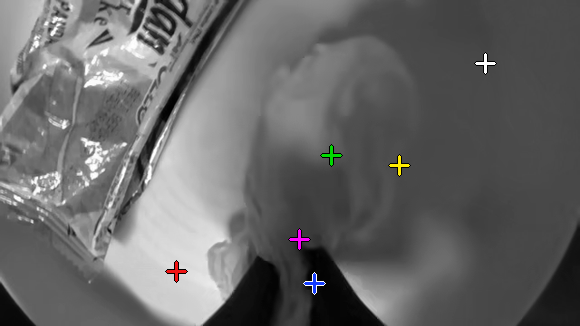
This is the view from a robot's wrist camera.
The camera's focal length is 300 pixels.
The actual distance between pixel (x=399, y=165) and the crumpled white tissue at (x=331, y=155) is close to 0.022 m.
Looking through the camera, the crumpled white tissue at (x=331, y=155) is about 0.085 m away.
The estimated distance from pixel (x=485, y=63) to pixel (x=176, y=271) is 0.125 m.
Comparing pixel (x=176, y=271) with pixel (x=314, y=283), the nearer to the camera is pixel (x=314, y=283).
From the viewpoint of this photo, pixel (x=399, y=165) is 0.090 m away.
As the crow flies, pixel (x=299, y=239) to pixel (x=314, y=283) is 0.018 m.
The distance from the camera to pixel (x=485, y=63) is 0.082 m.
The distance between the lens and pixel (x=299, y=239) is 0.087 m.
